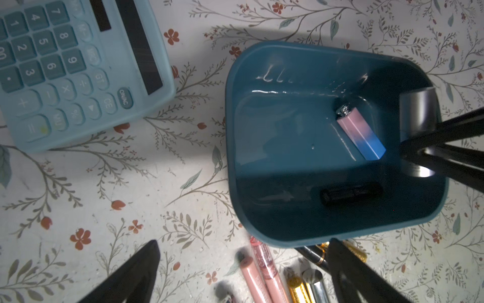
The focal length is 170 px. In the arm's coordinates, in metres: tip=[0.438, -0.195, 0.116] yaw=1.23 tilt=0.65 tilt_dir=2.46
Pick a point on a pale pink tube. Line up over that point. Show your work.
Pale pink tube: at (254, 277)
Spot straight below the gripper: (220, 213)
Offset right in the image ≈ 0.035 m
Offset up in the image ≈ -0.060 m
Image right, in the arm's axes = (cos(yaw), sin(yaw)) = (cos(1.23), sin(1.23)) = (0.334, 0.942)
Image up, in the arm's axes = (-sin(yaw), cos(yaw)) = (-0.942, 0.334)
Move = offset right × image right + offset up × image up = 0.035 × (0.334, 0.942) + (-0.060) × (-0.942, 0.334) = (0.068, 0.013) m
Goal = tip + move = (0.438, -0.195) + (0.068, 0.013) = (0.506, -0.182) m
Length of the move = √(0.068² + 0.013²) = 0.069 m
Already lined up (within 0.02 m)? 0.069 ≥ 0.02, so no
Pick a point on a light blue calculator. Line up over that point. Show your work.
Light blue calculator: at (86, 76)
Spot straight below the gripper: (220, 213)
Offset right in the image ≈ -0.123 m
Offset up in the image ≈ 0.119 m
Image right, in the arm's axes = (cos(yaw), sin(yaw)) = (cos(1.23), sin(1.23)) = (0.334, 0.942)
Image up, in the arm's axes = (-sin(yaw), cos(yaw)) = (-0.942, 0.334)
Move = offset right × image right + offset up × image up = -0.123 × (0.334, 0.942) + 0.119 × (-0.942, 0.334) = (-0.153, -0.076) m
Goal = tip + move = (0.438, -0.195) + (-0.153, -0.076) = (0.285, -0.271) m
Length of the move = √((-0.153)² + (-0.076)²) = 0.171 m
Already lined up (within 0.02 m)? 0.171 ≥ 0.02, so no
